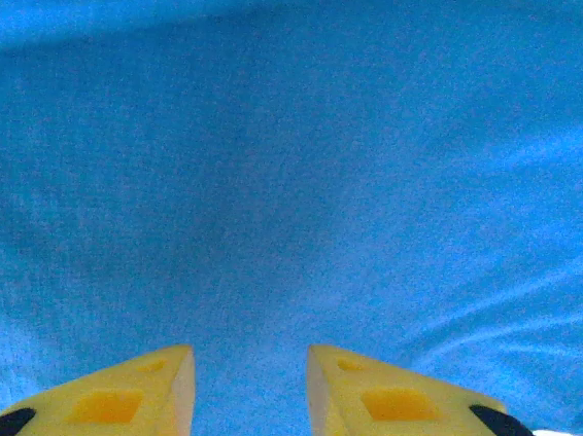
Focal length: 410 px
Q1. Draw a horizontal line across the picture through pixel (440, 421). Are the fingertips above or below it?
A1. above

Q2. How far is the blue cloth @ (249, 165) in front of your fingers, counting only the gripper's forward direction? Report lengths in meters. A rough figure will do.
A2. 0.02 m

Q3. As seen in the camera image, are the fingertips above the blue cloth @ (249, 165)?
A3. no

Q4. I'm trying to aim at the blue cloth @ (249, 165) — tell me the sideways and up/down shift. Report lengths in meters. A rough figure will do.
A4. 0.00 m left, 0.04 m up

